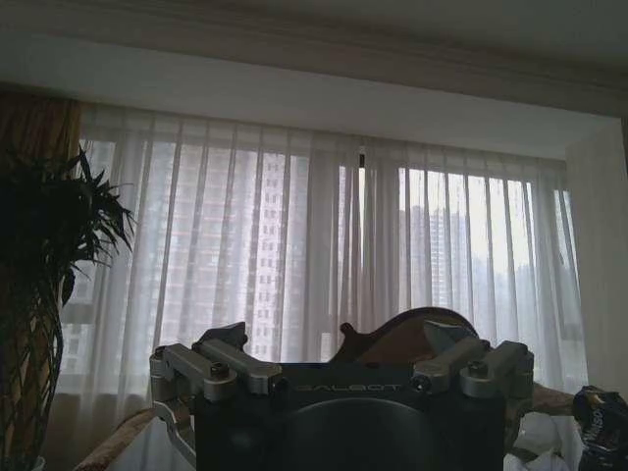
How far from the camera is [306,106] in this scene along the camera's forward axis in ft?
7.75

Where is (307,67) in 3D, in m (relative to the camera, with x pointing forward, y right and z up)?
(1.962, -0.045, 0.881)

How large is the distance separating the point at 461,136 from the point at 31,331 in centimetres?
271.5

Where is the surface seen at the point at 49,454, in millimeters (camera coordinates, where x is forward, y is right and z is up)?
(2206, -1532, -1231)

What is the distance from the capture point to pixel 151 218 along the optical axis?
8.315ft

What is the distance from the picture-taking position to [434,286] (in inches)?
111.42

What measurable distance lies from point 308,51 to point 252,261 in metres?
1.33

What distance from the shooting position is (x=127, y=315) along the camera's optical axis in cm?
239.7

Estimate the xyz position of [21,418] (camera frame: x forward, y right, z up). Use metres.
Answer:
(2.016, -1.549, -0.935)

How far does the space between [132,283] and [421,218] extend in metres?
2.06

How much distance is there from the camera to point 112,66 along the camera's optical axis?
6.556 ft

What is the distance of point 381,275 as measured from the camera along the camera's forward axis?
2767 mm

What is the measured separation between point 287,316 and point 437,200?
4.702 ft

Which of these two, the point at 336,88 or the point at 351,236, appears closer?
the point at 336,88

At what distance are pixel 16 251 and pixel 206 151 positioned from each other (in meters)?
1.34

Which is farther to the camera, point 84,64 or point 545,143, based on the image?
point 545,143

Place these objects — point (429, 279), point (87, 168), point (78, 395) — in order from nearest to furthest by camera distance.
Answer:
point (87, 168)
point (78, 395)
point (429, 279)

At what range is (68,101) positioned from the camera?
2.44m

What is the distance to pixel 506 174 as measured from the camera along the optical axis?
3131 mm

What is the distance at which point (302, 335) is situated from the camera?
2572 mm

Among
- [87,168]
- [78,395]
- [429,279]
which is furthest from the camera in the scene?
[429,279]

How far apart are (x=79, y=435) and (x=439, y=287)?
8.179 feet
